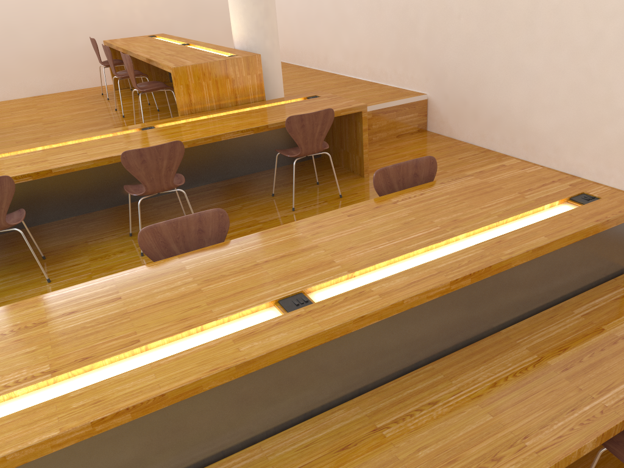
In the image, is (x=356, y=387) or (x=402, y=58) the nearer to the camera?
(x=356, y=387)

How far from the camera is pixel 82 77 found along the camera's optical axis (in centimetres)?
722

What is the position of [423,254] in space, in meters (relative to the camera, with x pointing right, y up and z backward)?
(0.42, -0.08, -2.05)

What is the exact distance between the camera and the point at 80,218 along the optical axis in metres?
4.15

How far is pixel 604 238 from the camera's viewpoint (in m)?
2.21

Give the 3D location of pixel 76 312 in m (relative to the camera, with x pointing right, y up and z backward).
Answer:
(-0.79, -0.26, -1.82)

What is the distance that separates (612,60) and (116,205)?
12.5 feet

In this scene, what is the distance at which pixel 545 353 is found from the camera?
1930mm

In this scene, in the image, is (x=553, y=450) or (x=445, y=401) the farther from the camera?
(x=445, y=401)

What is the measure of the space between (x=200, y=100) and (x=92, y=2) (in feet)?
12.2

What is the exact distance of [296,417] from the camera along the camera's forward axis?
172cm

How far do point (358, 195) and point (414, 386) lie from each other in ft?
8.07

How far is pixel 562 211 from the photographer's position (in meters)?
2.29

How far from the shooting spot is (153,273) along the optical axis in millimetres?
2021

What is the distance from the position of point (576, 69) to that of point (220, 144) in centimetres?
281

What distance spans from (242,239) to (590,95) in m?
3.04

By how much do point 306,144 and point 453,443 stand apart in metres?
2.63

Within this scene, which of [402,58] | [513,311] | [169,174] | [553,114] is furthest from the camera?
[402,58]

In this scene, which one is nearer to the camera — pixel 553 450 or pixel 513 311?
pixel 553 450

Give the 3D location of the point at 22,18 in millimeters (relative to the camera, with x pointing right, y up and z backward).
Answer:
(-3568, 2658, -6668)

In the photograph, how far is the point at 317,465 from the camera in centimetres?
156

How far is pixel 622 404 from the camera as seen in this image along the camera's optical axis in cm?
169

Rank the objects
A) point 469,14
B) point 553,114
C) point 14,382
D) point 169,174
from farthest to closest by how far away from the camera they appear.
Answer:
point 469,14
point 553,114
point 169,174
point 14,382
